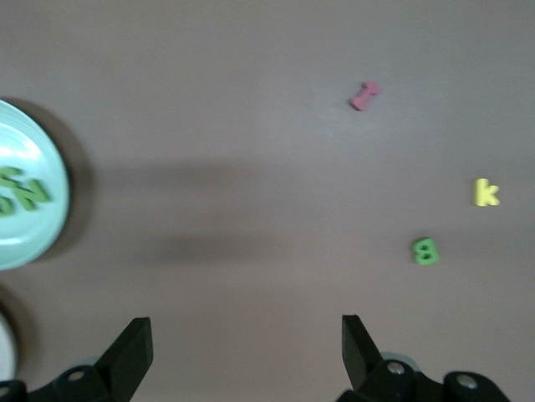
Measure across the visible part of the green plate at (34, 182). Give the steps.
Real size ≈ 15.5 cm
Edge pixels: (34, 121), (34, 259)
Apparent size = 259 − 121 = 138 px
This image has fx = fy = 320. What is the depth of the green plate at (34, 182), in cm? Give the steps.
Depth = focal length × real size ÷ apparent size = 320 × 15.5 ÷ 138 = 35.9 cm
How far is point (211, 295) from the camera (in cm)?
40.8
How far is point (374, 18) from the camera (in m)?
0.353
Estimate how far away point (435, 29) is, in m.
0.355
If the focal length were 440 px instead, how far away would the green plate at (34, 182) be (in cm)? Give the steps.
Depth = focal length × real size ÷ apparent size = 440 × 15.5 ÷ 138 = 49.4 cm
